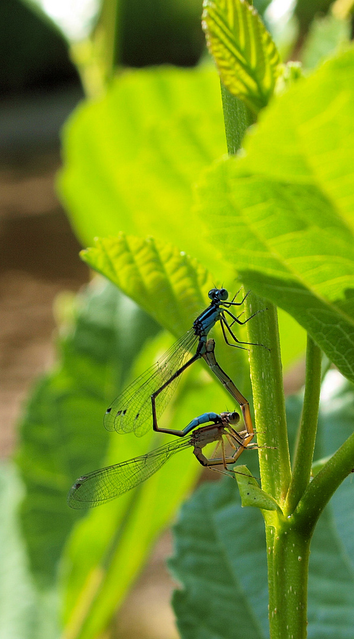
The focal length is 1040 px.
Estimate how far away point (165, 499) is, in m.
0.168
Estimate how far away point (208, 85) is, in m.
0.162
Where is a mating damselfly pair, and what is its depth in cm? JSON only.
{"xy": [155, 403], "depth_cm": 14.3}
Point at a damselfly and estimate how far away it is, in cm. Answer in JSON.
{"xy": [157, 458], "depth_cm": 13.9}
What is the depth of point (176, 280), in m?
0.100
